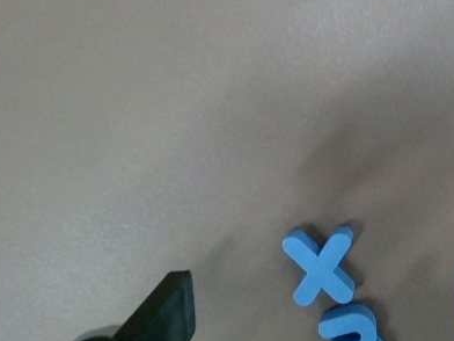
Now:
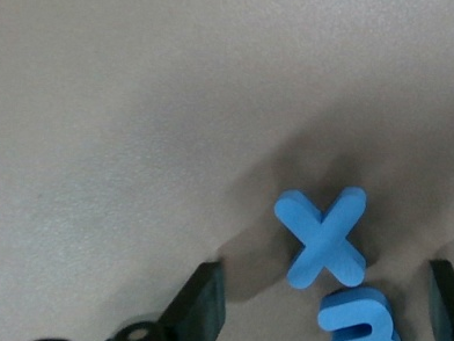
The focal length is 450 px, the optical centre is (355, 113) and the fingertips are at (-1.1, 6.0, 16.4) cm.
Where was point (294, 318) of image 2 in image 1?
[301, 328]
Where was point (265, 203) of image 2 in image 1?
[275, 240]
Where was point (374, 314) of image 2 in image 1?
[362, 325]
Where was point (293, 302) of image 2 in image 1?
[299, 316]
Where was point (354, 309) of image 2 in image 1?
[346, 321]
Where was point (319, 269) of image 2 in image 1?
[318, 290]
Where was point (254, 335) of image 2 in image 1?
out of view
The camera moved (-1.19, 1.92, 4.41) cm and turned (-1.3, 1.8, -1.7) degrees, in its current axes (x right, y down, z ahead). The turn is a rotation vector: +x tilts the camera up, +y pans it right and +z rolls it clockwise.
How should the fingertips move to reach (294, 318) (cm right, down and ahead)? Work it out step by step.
Same point in image 1: (301, 328)
Lens distortion: small
With the camera's turn undone = (301, 328) rotated by (1.3, -1.8, 1.7) degrees = (281, 315)
Shift in x = 281 - 294 = -13 px
Pixels from centre = 281 - 355 = -74 px
Depth = (focal length × move right - pixels from centre × move ahead) / shift = (450 × (-1.19) - (-74) × 4.41) / (-13) = (-535.5 - (-326.34)) / (-13) = -209.16 / (-13) = 16.1 cm
Right of the camera = (x - centre x) × depth / focal length = (294 - 355) × 16.1 / 450 = -2.2 cm
Down from the camera = (y - centre y) × depth / focal length = (318 - 113) × 16.1 / 450 = 7.3 cm
Offset = (right, down, depth) - fingertips = (-2.2, 7.3, 16.1) - (-1.1, 6.0, 16.4) = (-1.1, 1.3, -0.3) cm
Is that point where the fingertips would close? maybe
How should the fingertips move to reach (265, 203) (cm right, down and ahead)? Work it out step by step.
Same point in image 1: (275, 240)
Lens distortion: small
With the camera's turn undone = (275, 240) rotated by (1.3, -1.8, 1.7) degrees = (257, 227)
Shift in y = 227 - 203 = 24 px
Pixels from centre = 227 - 113 = 114 px
Depth = (focal length × move down - pixels from centre × move ahead) / shift = (450 × 1.92 - 114 × 4.41) / 24 = (864 - 502.74) / 24 = 361.26 / 24 = 15.1 cm
Right of the camera = (x - centre x) × depth / focal length = (265 - 355) × 15.1 / 450 = -3.0 cm
Down from the camera = (y - centre y) × depth / focal length = (203 - 113) × 15.1 / 450 = 3.0 cm
Offset = (right, down, depth) - fingertips = (-3.0, 3.0, 15.1) - (-1.1, 6.0, 16.4) = (-1.9, -3.0, -1.3) cm
Is that point where the fingertips would close? no
